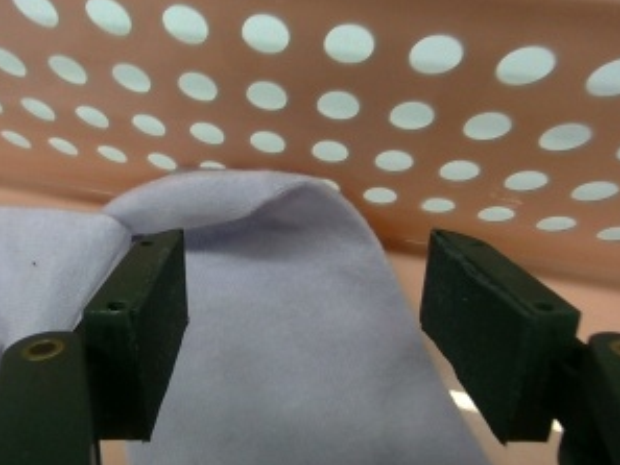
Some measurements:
[request] camera to the cloth @ (284, 328) distance pls
No need to be exact.
[reply] 120 millimeters
[request] In this picture, how far from the camera is the spot at pixel (391, 347)? No need to be exact.
[reply] 115 millimeters
[request] how far away is the spot at pixel (26, 263) from the camera in this shot
No need to be exact.
[reply] 110 millimeters
[request] Given the spot at pixel (168, 113) and the spot at pixel (362, 11), return the one farther from the camera.
[reply] The spot at pixel (168, 113)
[request] The spot at pixel (209, 17) — depth? No need to be exact.
[reply] 79 millimeters
[request] What distance is there between the cloth @ (284, 328) and the spot at pixel (393, 384)? No need to be exact.
[reply] 30 millimeters
[request] What depth does the camera see the spot at pixel (282, 169) at? No need to be exact.
[reply] 117 millimeters
[request] Checking: how far is the spot at pixel (282, 169) from the spot at pixel (391, 347)? No need to be exact.
[reply] 52 millimeters
